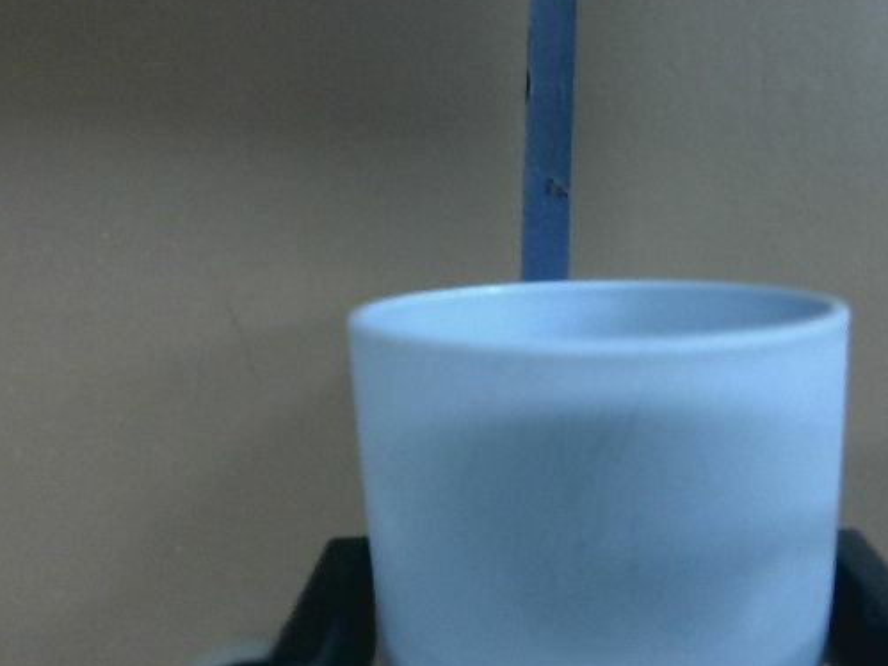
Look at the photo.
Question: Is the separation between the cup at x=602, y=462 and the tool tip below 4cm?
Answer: No

